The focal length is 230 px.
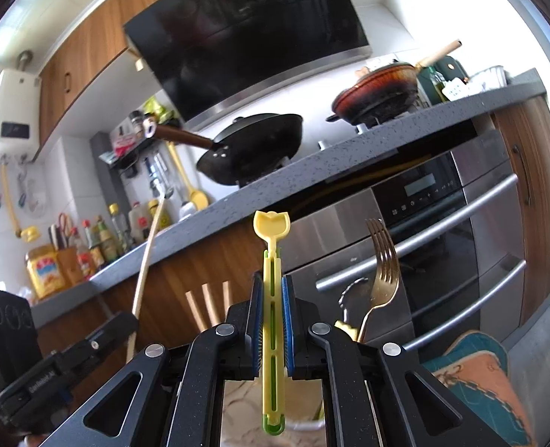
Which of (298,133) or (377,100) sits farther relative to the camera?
(298,133)

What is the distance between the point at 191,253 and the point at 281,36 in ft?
2.89

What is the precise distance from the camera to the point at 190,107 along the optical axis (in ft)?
2.74

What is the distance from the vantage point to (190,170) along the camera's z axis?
96.1 centimetres

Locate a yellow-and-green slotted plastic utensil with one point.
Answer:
(271, 317)

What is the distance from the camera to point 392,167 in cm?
44.2

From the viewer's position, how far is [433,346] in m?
0.36

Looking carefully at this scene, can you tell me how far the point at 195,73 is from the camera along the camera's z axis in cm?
75.0

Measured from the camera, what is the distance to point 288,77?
0.82 m

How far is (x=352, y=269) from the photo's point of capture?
1.121 ft

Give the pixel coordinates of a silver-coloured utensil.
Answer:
(346, 294)

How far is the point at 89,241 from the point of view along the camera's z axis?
67.2 centimetres

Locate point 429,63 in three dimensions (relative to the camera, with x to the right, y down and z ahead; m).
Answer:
(0.463, -0.484, 0.448)

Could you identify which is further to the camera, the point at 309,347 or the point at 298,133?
the point at 298,133

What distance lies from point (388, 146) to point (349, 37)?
79.6 cm

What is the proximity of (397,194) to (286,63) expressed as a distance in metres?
0.76

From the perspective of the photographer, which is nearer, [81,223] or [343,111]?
[343,111]

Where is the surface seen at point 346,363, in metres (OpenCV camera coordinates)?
(0.023, 0.044, 0.061)

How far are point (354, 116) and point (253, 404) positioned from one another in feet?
2.35
